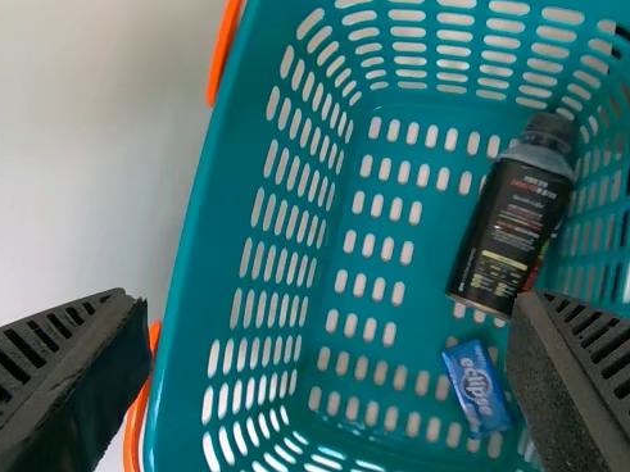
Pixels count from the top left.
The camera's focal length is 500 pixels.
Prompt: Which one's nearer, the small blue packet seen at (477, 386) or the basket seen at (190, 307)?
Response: The basket is nearer.

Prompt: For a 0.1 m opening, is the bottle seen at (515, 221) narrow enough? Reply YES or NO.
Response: YES

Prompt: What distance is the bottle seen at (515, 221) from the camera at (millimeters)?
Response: Somewhere near 376 mm.

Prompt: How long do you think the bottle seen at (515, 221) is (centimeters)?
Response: Roughly 16 cm at its longest.

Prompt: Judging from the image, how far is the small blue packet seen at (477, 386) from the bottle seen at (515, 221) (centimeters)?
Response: Roughly 14 cm.

